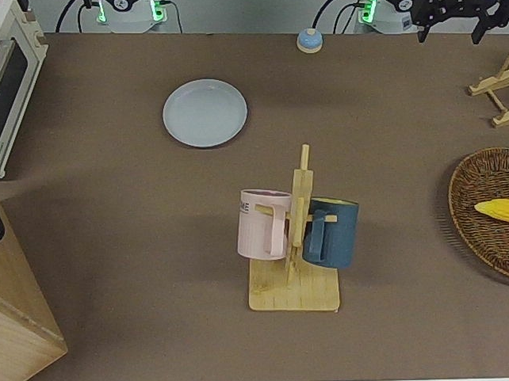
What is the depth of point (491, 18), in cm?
78.1
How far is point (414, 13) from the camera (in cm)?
77.7
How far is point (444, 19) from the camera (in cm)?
75.7
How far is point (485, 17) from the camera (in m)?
0.753
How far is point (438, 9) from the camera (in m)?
0.766
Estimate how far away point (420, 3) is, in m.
0.753
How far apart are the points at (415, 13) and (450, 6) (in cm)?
5.4
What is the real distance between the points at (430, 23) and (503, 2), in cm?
10.9
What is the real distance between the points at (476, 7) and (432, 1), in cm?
6.8
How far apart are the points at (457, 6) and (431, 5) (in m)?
0.039
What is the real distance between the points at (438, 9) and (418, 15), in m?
0.040
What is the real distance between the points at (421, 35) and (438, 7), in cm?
5.3
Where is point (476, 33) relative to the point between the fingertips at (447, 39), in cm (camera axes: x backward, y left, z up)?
1.2, -4.3, 0.7
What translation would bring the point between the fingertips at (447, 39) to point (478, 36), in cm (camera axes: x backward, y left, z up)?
1.9, -4.4, 0.1
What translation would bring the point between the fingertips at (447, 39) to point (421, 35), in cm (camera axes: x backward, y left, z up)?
1.8, 5.0, 0.3
